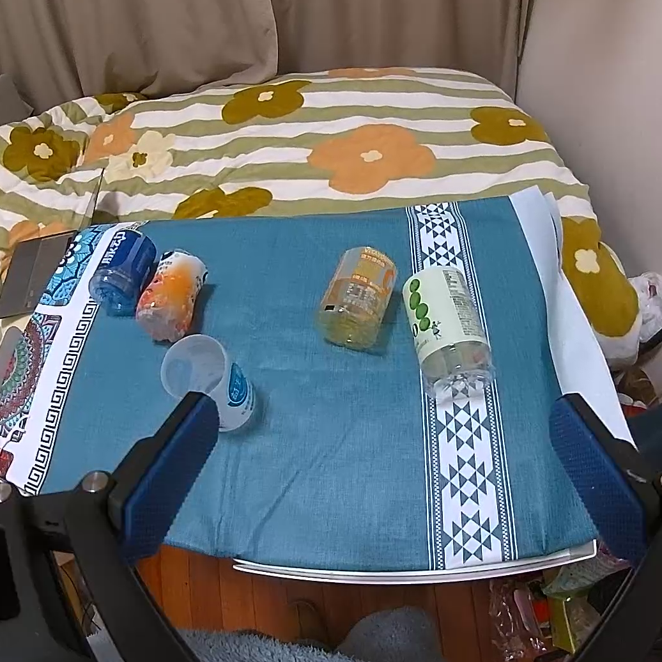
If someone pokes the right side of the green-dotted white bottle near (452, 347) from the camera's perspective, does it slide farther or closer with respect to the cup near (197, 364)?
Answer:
closer
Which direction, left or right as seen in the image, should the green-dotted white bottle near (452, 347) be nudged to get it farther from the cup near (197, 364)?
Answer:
right
